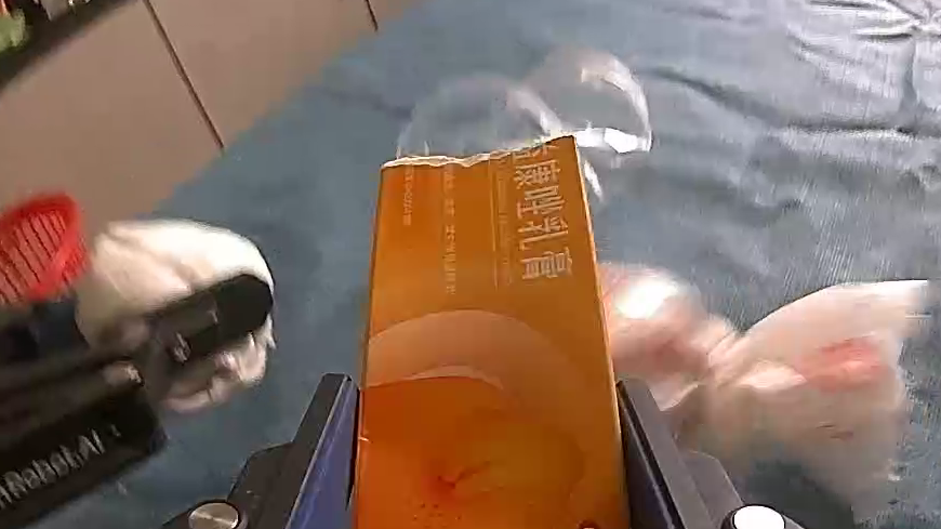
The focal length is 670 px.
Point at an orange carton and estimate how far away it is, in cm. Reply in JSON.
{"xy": [487, 500], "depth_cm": 10.1}
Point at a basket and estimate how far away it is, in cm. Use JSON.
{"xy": [30, 250], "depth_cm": 43.4}
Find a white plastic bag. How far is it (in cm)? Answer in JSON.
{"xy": [811, 387], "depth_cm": 13.5}
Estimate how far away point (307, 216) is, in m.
0.303
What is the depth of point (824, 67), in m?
0.292
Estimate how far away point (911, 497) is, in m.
0.136
